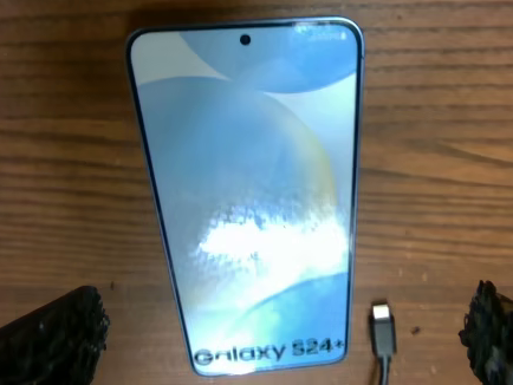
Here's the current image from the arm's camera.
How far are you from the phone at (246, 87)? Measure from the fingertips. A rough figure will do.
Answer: 7 cm
